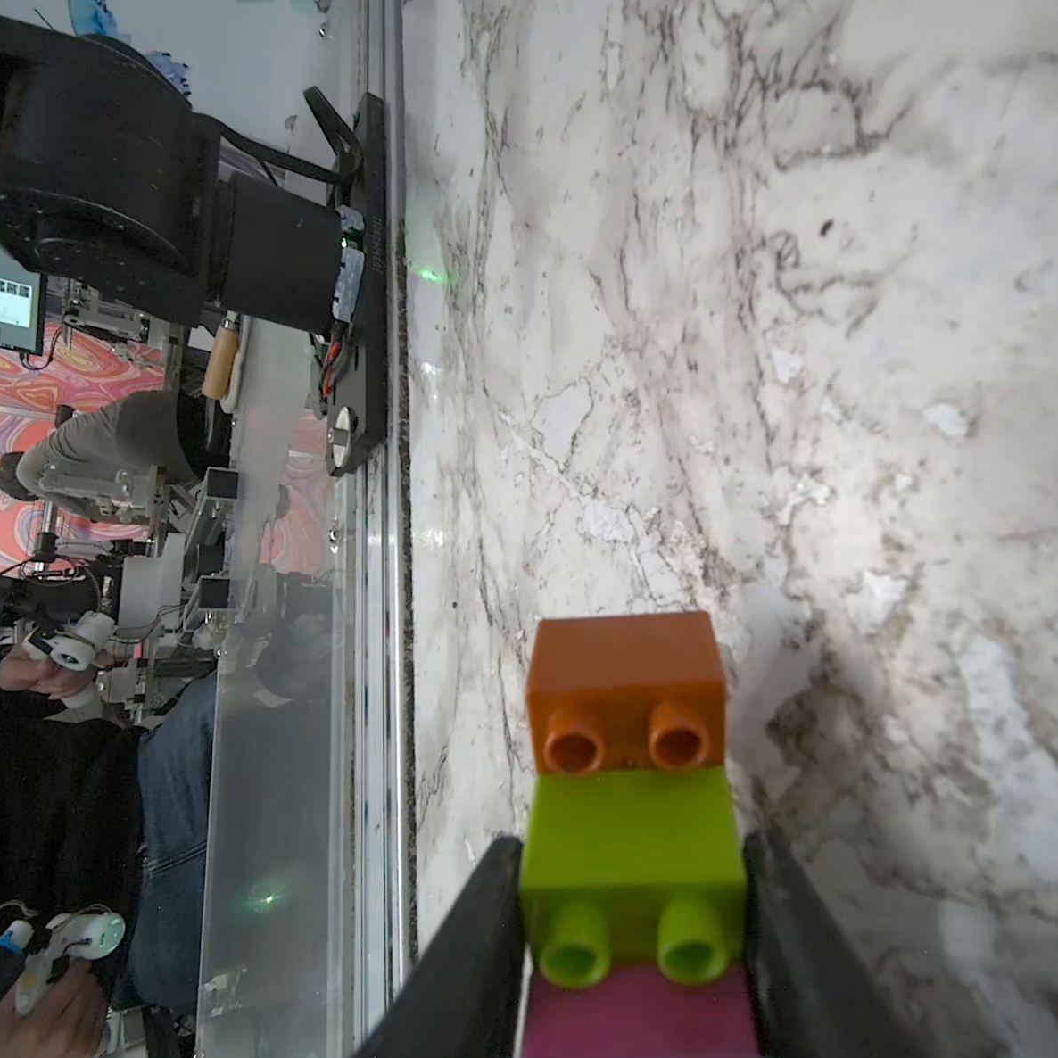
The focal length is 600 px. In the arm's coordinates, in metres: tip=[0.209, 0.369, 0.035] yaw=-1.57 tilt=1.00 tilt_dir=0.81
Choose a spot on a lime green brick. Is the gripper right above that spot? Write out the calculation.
Lime green brick: at (633, 863)
Going straight down, the gripper lands at: (746, 833)
Error right in the image ≈ 0.013 m, after correcting for the viewing angle (in raw pixels, the point is left of the landing spot)
Error up in the image ≈ 0.006 m, after correcting for the viewing angle (in raw pixels, the point is below the landing spot)
Image right, in the arm's axes = (cos(yaw), sin(yaw)) = (cos(-1.57), sin(-1.57)) = (0.001, -1.000)
Image up, in the arm's axes = (-sin(yaw), cos(yaw)) = (1.000, 0.001)
Move = error right · image right + error up · image up = 0.013 · (0.001, -1.000) + 0.006 · (1.000, 0.001) = (0.006, -0.013) m
New position = tip + move = (0.209, 0.369) + (0.006, -0.013) = (0.215, 0.356) m
Distance to move = √(0.006² + (-0.013)²) = 0.014 m
Lined up (within 0.02 m)? 0.014 < 0.02, so yes
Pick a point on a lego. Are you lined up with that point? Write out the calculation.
Lego: at (627, 678)
Going straight down, the gripper lands at: (746, 833)
Error right in the image ≈ 0.007 m, after correcting for the viewing angle (in raw pixels, the point is left of the landing spot)
Error up in the image ≈ 0.029 m
Image right, in the arm's axes = (cos(yaw), sin(yaw)) = (cos(-1.57), sin(-1.57)) = (0.001, -1.000)
Image up, in the arm's axes = (-sin(yaw), cos(yaw)) = (1.000, 0.001)
Move = error right · image right + error up · image up = 0.007 · (0.001, -1.000) + 0.029 · (1.000, 0.001) = (0.029, -0.007) m
New position = tip + move = (0.209, 0.369) + (0.029, -0.007) = (0.238, 0.362) m
Distance to move = √(0.029² + (-0.007)²) = 0.030 m
Lined up (within 0.02 m)? 0.030 ≥ 0.02, so no
